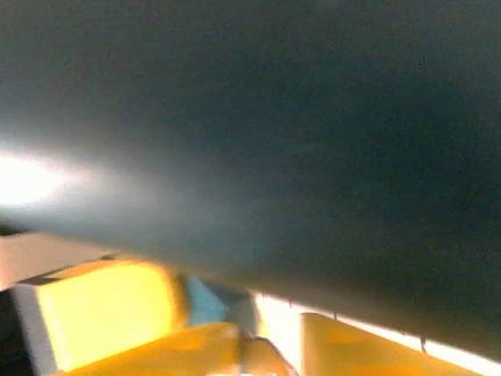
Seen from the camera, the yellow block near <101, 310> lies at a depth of 4.2 inches.
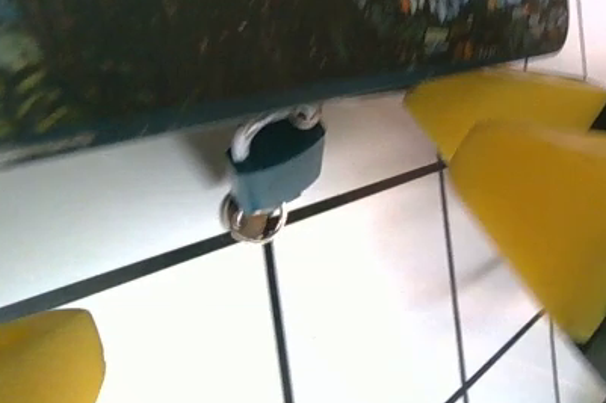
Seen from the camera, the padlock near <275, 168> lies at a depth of 5.9 inches.
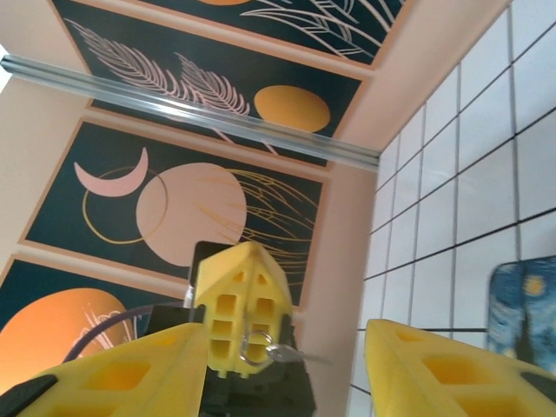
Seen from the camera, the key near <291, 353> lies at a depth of 6.9 inches.
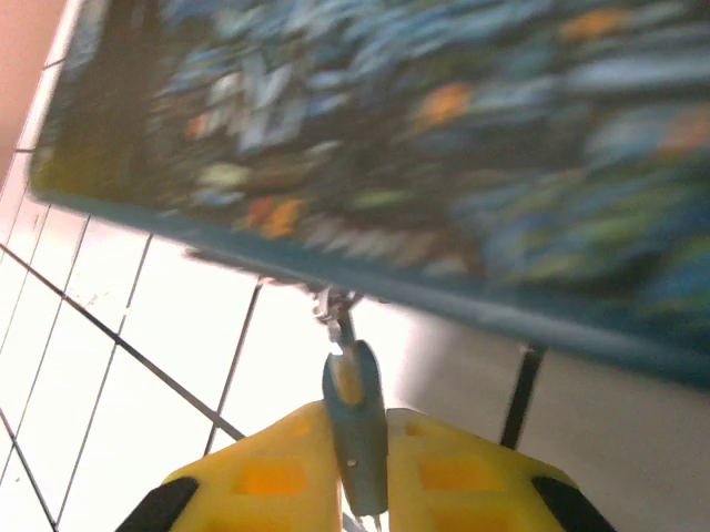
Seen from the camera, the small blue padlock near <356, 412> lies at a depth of 3.2 inches.
